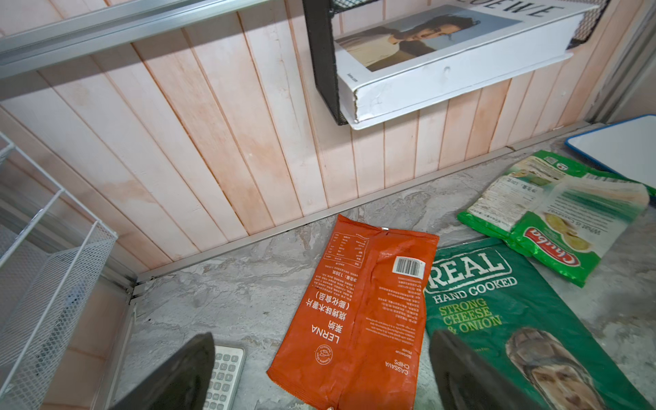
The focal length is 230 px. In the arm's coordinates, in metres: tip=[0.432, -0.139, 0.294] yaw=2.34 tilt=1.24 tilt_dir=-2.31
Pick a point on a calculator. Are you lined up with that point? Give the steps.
Calculator: at (229, 356)
Where the gripper would land if lowered vertically: (363, 409)
Offset right in the image ≈ -0.194 m
Offset up in the image ≈ 0.063 m
Image right, in the arm's axes = (cos(yaw), sin(yaw)) = (cos(2.34), sin(2.34)) = (-0.696, 0.718)
Image up, in the arm's axes = (-sin(yaw), cos(yaw)) = (-0.718, -0.696)
Move = offset right × image right + offset up × image up = -0.194 × (-0.696, 0.718) + 0.063 × (-0.718, -0.696) = (0.090, -0.183) m
Goal = tip + move = (0.432, -0.139) + (0.090, -0.183) = (0.522, -0.322) m
Distance to move = √(0.090² + (-0.183)²) = 0.204 m
Lined up (within 0.02 m)? 0.204 ≥ 0.02, so no
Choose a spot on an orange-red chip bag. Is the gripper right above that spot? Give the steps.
Orange-red chip bag: at (344, 363)
Where the gripper would land if lowered vertically: (363, 409)
Offset right in the image ≈ -0.020 m
Offset up in the image ≈ 0.048 m
Image right, in the arm's axes = (cos(yaw), sin(yaw)) = (cos(2.34), sin(2.34)) = (-0.696, 0.718)
Image up, in the arm's axes = (-sin(yaw), cos(yaw)) = (-0.718, -0.696)
Move = offset right × image right + offset up × image up = -0.020 × (-0.696, 0.718) + 0.048 × (-0.718, -0.696) = (-0.021, -0.048) m
Goal = tip + move = (0.432, -0.139) + (-0.021, -0.048) = (0.411, -0.187) m
Distance to move = √((-0.021)² + (-0.048)²) = 0.052 m
Lined up (within 0.02 m)? 0.052 ≥ 0.02, so no
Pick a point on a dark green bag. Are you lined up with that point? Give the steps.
Dark green bag: at (490, 299)
Where the gripper would land if lowered vertically: (363, 409)
Offset right in the image ≈ 0.199 m
Offset up in the image ≈ 0.112 m
Image right, in the arm's axes = (cos(yaw), sin(yaw)) = (cos(2.34), sin(2.34)) = (-0.696, 0.718)
Image up, in the arm's axes = (-sin(yaw), cos(yaw)) = (-0.718, -0.696)
Move = offset right × image right + offset up × image up = 0.199 × (-0.696, 0.718) + 0.112 × (-0.718, -0.696) = (-0.219, 0.065) m
Goal = tip + move = (0.432, -0.139) + (-0.219, 0.065) = (0.213, -0.074) m
Distance to move = √((-0.219)² + 0.065²) = 0.228 m
Lined up (within 0.02 m)? 0.228 ≥ 0.02, so no
